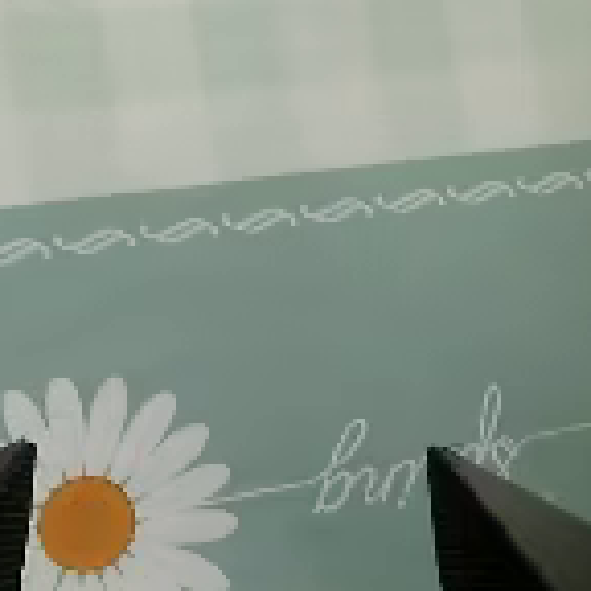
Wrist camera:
Measured from the camera, point (80, 92) is 397 mm away.
The depth at point (235, 568) is 393 mm.
As the crow flies, point (153, 215) to point (235, 568) is 147 mm.
